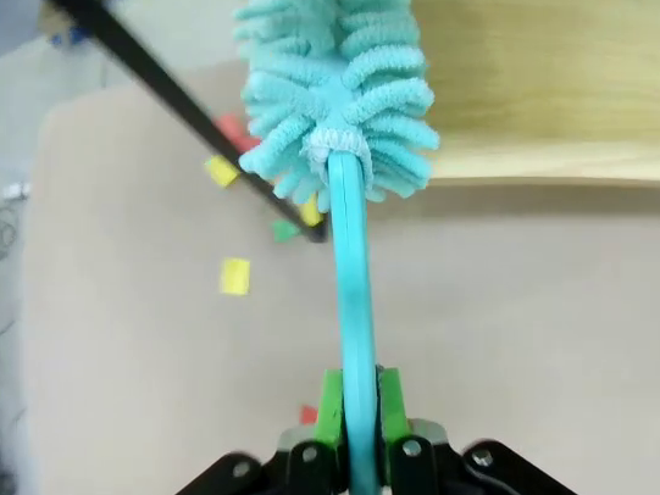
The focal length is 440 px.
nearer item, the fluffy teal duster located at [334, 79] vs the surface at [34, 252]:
fluffy teal duster located at [334, 79]
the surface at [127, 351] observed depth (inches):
16.1
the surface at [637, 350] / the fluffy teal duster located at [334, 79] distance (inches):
15.1
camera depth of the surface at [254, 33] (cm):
13.4
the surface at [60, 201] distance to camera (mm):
454
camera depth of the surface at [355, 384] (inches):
4.6
